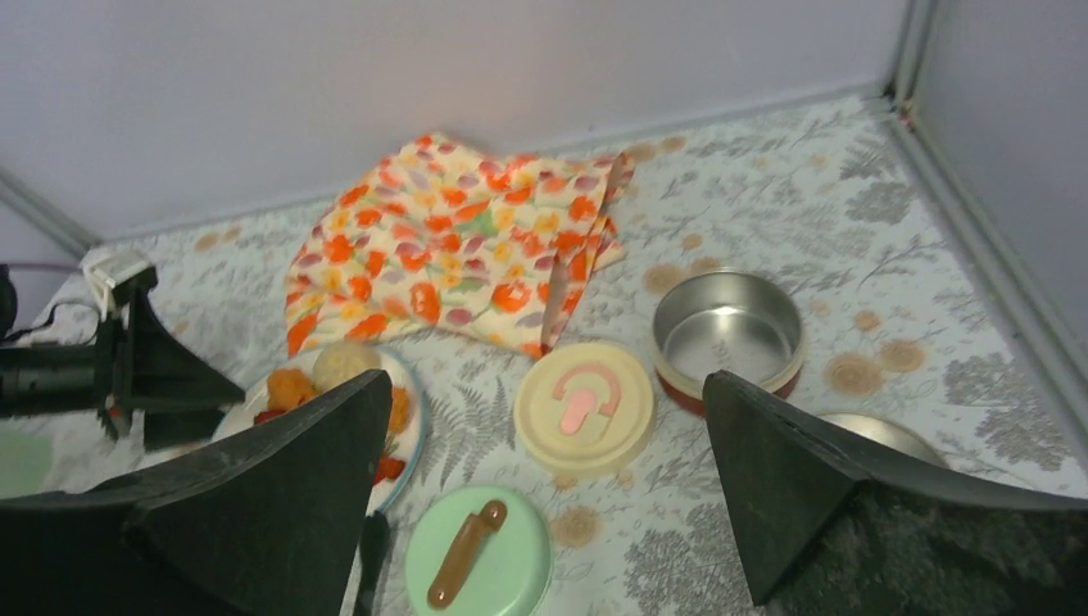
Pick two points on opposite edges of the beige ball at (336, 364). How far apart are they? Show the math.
True size: about 6.2 cm
Edge pixels: (311, 375), (371, 349)
Size in pixels = sqrt((371 - 311)^2 + (375 - 349)^2) = 65 px
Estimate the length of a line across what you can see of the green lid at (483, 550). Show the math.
True size: about 10.6 cm
Edge pixels: (407, 550), (551, 550)
Size in pixels = 551 - 407 = 144 px
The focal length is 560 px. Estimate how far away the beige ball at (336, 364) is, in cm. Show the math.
Depth = focal length * true size / size in pixels = 560 * 6.2 / 65 = 53.4 cm
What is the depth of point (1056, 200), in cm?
43.8
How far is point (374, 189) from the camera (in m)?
0.640
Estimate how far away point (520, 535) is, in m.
0.389
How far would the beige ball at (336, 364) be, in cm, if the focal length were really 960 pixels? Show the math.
Depth = focal length * true size / size in pixels = 960 * 6.2 / 65 = 91.6 cm
